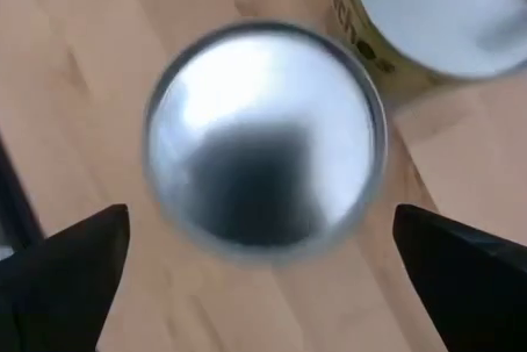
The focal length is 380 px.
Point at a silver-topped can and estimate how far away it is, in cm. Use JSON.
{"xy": [264, 134], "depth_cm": 9.9}
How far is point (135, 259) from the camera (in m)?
0.197
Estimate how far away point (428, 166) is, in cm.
18.9
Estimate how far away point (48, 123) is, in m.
0.204
